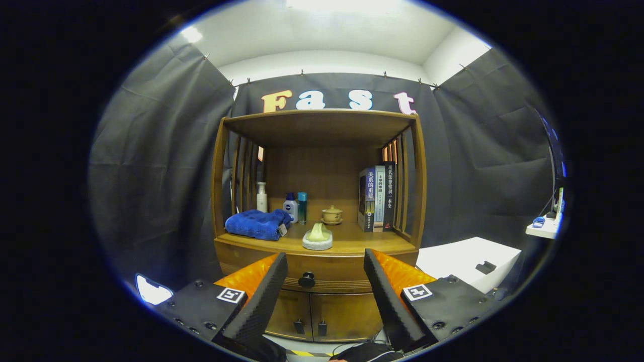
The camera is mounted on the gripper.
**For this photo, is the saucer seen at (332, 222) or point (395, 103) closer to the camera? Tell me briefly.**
The saucer seen at (332, 222) is nearer.

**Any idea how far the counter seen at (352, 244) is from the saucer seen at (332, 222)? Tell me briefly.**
I get 24.2 centimetres.

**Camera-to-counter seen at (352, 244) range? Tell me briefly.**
Estimated at 44.3 centimetres.

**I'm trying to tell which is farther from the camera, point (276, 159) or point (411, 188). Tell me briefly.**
Point (411, 188) is further.

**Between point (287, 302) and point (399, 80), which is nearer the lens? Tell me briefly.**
Point (287, 302) is closer.

